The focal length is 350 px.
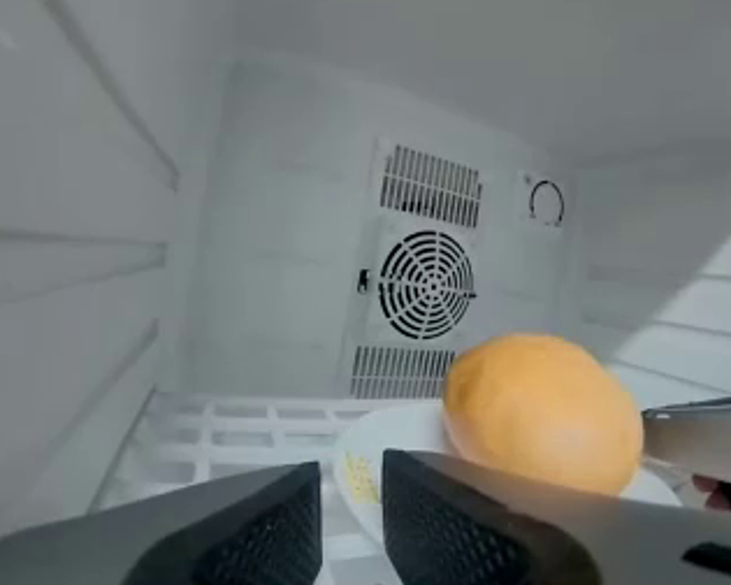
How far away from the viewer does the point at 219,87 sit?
18.4 cm

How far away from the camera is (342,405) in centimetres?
22.6

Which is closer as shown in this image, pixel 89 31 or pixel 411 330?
pixel 89 31

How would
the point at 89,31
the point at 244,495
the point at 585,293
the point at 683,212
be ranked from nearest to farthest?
the point at 89,31
the point at 244,495
the point at 683,212
the point at 585,293

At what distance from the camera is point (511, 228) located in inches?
11.16

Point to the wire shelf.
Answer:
(235, 430)

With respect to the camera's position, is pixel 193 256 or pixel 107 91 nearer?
pixel 107 91

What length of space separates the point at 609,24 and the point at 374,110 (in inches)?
6.01

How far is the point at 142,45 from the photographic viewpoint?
0.247ft

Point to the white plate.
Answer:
[377, 449]

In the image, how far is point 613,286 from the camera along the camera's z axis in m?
0.275

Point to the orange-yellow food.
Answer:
(541,412)

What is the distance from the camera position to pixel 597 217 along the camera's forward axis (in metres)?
0.292

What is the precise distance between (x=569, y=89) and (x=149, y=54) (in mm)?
231

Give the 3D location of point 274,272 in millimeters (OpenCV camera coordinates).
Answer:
(-58, -13, 219)

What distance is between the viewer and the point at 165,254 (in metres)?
0.171

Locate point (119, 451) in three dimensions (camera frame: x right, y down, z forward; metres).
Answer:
(-0.095, 0.062, 0.113)

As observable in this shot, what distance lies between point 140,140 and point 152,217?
0.042 meters

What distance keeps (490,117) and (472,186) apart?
0.057 m

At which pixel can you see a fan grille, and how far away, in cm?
[428,279], 24.6 cm

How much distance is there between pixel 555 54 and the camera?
158 millimetres
